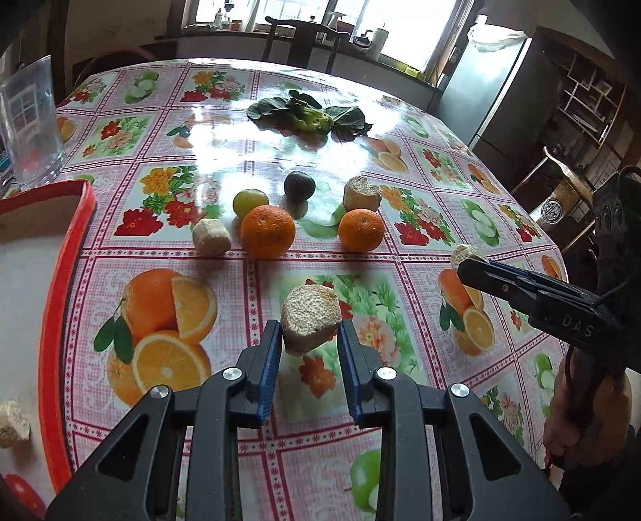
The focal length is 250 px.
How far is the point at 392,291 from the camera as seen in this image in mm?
183

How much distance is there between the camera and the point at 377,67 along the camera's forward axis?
3.803 ft

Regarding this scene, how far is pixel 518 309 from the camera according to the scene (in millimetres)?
109

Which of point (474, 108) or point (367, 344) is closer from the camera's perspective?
point (367, 344)

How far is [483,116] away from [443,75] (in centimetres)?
51.8

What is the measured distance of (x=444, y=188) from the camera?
1.045 feet

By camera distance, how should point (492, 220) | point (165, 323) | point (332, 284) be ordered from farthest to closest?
point (492, 220) > point (332, 284) > point (165, 323)

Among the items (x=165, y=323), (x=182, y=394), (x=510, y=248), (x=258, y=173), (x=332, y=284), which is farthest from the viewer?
(x=510, y=248)

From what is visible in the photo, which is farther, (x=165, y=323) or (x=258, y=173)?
(x=258, y=173)

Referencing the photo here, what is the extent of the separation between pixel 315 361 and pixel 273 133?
0.865 ft

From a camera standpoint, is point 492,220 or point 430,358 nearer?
point 430,358

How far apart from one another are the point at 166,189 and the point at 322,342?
0.597 ft

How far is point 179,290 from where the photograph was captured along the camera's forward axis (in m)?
0.139

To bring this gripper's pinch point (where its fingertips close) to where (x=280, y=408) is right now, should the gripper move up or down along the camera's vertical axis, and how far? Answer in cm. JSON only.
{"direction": "down", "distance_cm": 4.3}

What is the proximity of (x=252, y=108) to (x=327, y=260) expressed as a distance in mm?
256

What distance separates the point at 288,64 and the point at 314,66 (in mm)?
159

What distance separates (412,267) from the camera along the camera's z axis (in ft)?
0.675

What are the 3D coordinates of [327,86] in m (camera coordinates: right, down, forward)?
(0.036, -0.327, 0.373)

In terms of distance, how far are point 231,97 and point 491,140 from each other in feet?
4.758

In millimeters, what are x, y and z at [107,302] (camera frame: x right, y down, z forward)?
(-128, 25, 118)

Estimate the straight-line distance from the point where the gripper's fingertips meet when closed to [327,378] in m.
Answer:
0.034

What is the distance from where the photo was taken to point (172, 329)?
12.4cm

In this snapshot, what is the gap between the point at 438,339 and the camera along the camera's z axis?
16.7 centimetres

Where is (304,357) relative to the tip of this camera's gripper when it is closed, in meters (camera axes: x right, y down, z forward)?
(-0.002, 0.020, 0.006)

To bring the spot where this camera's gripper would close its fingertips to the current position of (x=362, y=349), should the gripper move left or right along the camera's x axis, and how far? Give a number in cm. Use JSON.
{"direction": "right", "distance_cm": 2.2}

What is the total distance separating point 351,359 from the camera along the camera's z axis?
89 mm

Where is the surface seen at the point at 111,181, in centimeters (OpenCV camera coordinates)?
(-19.1, -7.9, 17.3)
